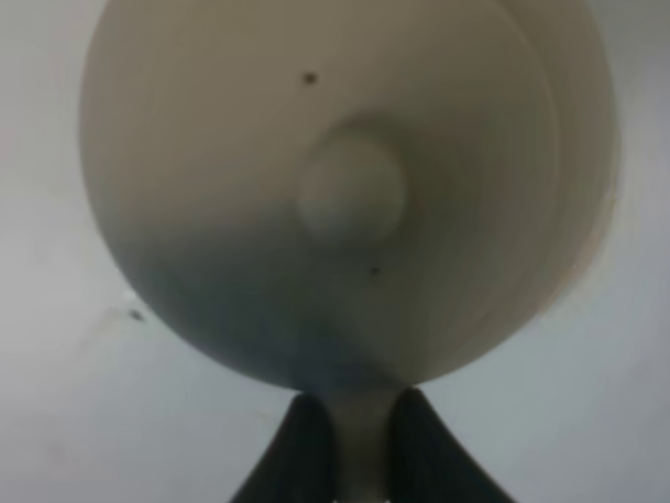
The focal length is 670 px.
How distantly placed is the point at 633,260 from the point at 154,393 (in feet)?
0.589

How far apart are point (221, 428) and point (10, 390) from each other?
0.249 ft

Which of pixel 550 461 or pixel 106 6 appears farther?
pixel 550 461

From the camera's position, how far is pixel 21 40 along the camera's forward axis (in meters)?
0.200

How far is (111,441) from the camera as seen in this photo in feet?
0.823

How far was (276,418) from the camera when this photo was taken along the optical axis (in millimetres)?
253

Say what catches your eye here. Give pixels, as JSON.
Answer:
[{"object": "lid knob", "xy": [350, 190]}, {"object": "brown teapot", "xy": [252, 152]}, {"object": "pale handle", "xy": [362, 470]}]

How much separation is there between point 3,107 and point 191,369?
10.6cm

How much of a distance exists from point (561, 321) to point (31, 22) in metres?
0.203

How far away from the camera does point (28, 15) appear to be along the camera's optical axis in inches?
7.80

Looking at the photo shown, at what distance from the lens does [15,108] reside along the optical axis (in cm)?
20.7

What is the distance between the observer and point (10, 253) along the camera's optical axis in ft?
0.732

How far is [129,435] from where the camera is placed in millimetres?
250

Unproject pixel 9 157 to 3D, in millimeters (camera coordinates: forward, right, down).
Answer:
(212, -102, -29)

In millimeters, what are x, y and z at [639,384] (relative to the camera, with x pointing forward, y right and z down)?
(263, 118, 52)

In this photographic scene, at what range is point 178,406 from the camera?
0.814 feet

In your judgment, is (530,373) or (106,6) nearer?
(106,6)
